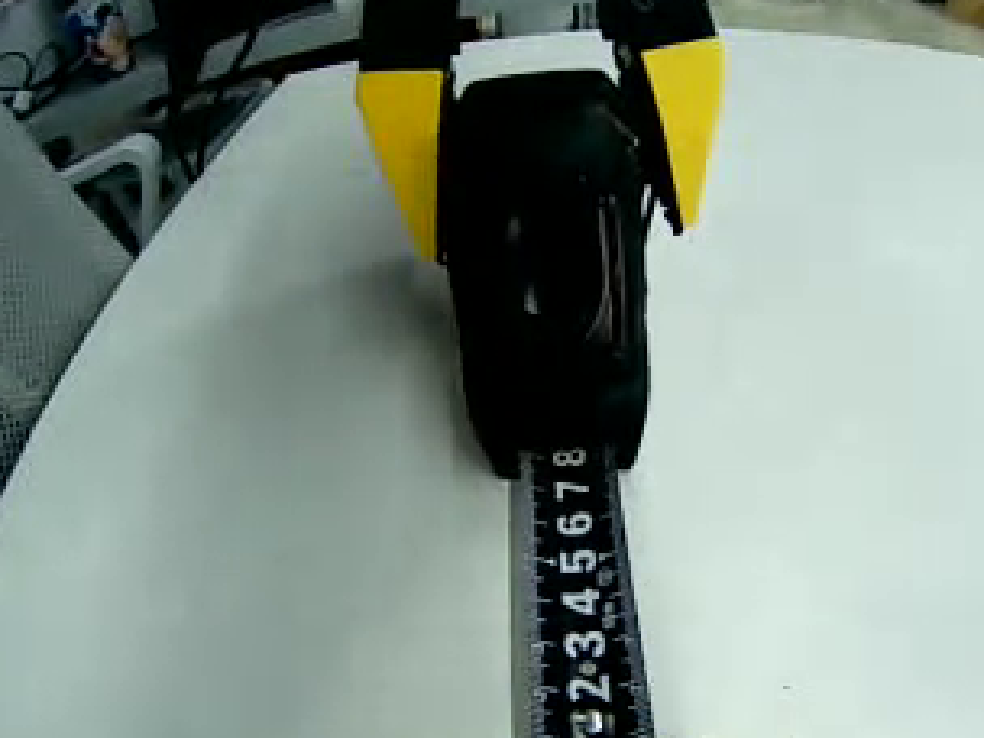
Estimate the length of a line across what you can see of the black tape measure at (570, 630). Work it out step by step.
Real size ≈ 2.2 cm
Edges: (527, 633), (636, 626)
Size in pixels = √((636 − 527)² + (633 − 626)²) = 109 px
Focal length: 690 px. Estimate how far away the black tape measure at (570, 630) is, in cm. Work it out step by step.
Depth = focal length × real size / size in pixels = 690 × 2.2 / 109 = 13.9 cm
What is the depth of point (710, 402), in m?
0.189
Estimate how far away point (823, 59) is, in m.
0.403
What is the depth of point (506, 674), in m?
0.140
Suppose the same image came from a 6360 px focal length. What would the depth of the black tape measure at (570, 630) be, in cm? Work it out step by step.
Depth = focal length × real size / size in pixels = 6360 × 2.2 / 109 = 128.4 cm
